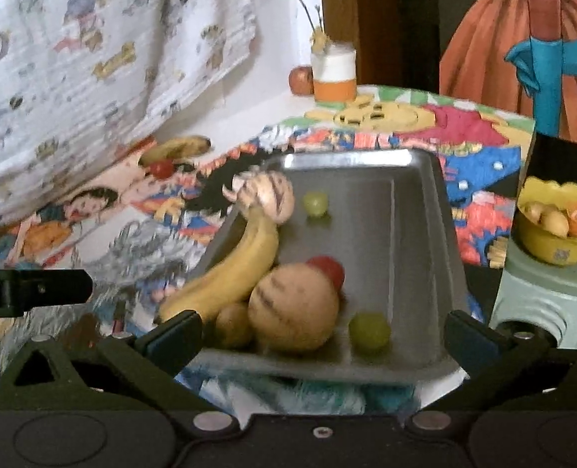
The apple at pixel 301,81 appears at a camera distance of 685 mm.
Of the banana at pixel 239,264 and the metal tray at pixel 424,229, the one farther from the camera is the metal tray.
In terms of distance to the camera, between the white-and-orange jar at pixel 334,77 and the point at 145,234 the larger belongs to the white-and-orange jar at pixel 334,77.
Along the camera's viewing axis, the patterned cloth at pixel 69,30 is 355 mm out.
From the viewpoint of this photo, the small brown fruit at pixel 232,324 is 231 mm away.
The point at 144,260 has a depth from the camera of 330 mm.
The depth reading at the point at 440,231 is 290 mm.
